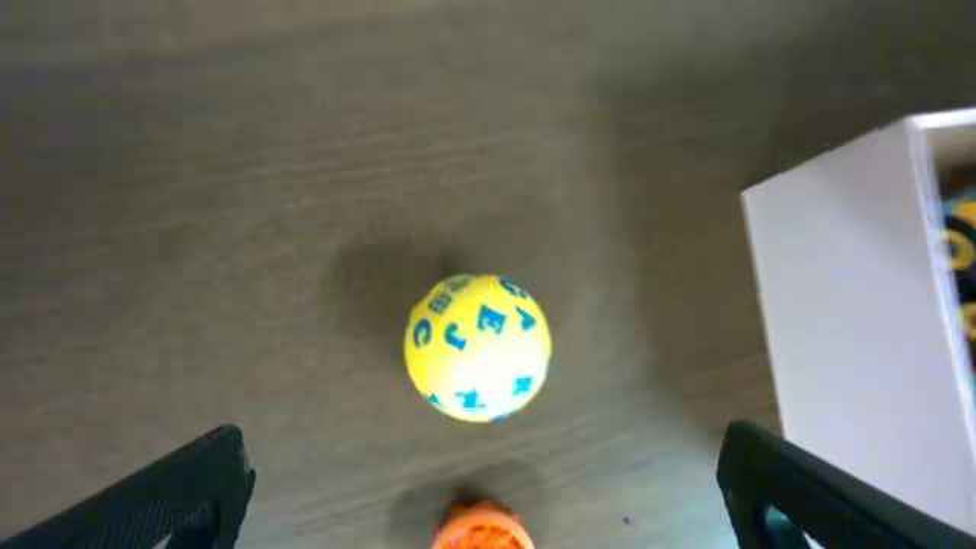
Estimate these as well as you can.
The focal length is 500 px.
Is the yellow ball at <476, 342> skinnier than 1 inch?

no

What is the camera-frame offset (left/right, up/down, forward/back) of the orange toy at <482, 526> relative to the yellow ball at <476, 342>?

right: 0.1 inches, down: 3.6 inches, forward: 1.3 inches

